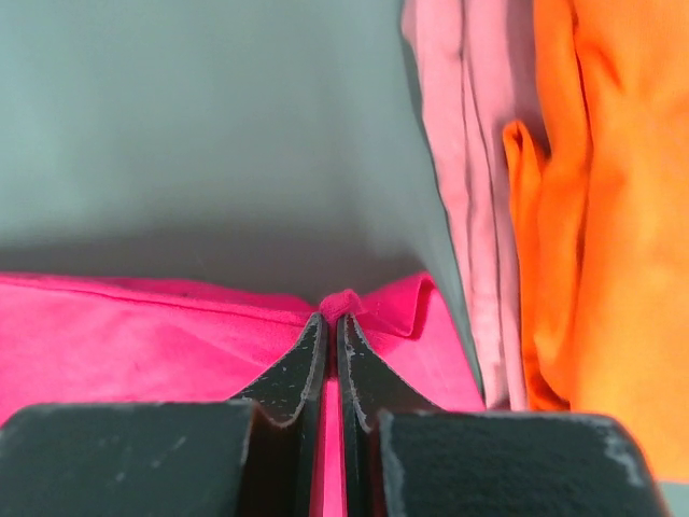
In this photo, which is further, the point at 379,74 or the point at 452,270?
the point at 452,270

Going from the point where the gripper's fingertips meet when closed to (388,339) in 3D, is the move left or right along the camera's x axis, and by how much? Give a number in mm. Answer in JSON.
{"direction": "right", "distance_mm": 23}

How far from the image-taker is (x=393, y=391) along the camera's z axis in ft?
0.265

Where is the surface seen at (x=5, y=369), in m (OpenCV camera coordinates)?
(-0.183, 0.058, 0.226)

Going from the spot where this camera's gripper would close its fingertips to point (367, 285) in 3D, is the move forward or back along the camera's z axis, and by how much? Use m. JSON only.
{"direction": "forward", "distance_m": 0.060}

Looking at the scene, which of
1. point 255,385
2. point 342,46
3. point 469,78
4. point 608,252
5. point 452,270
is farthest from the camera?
point 452,270

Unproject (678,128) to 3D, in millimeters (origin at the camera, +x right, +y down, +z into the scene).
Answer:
(102, -41, 127)

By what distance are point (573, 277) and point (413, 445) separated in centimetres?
13.2

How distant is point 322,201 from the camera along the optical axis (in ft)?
0.652

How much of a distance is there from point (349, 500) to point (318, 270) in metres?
0.149

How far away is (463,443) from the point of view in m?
0.032

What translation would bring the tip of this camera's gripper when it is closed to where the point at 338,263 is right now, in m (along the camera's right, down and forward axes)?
(0.001, -0.020, 0.058)

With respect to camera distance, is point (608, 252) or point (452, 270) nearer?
point (608, 252)

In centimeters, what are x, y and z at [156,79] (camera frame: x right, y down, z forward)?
(-8.6, -8.4, 19.1)

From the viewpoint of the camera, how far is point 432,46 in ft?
0.516

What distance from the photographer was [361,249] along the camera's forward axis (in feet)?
0.667

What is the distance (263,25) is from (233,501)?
0.634 feet

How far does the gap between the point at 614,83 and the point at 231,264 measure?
173 mm

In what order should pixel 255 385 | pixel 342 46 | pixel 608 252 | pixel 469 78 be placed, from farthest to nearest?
pixel 342 46
pixel 469 78
pixel 608 252
pixel 255 385

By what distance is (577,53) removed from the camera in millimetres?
126

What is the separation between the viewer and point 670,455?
0.150 meters

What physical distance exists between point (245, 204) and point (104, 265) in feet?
0.287

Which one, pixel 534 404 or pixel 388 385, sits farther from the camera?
pixel 534 404

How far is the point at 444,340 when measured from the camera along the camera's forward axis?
0.207 meters

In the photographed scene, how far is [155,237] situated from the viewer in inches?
8.44

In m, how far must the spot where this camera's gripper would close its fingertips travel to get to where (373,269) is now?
0.062

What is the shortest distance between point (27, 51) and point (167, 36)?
0.070m
